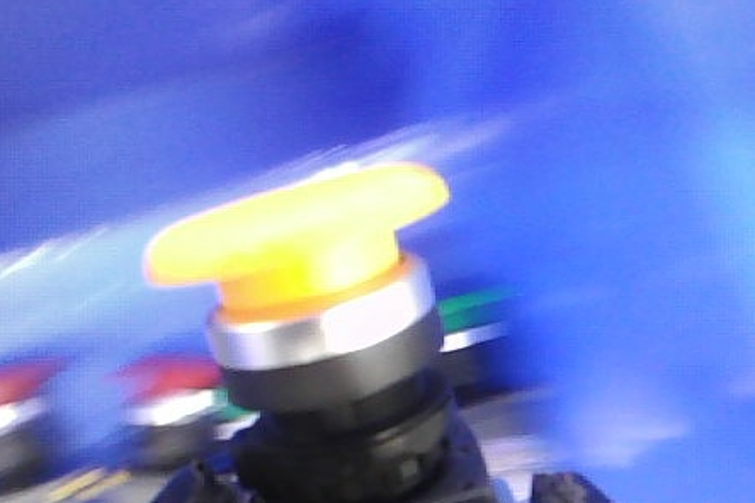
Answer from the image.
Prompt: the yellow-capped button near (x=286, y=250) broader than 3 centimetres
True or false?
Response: False

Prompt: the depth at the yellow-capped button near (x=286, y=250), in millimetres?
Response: 95 millimetres

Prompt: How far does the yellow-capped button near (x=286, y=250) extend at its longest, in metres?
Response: 0.036 metres

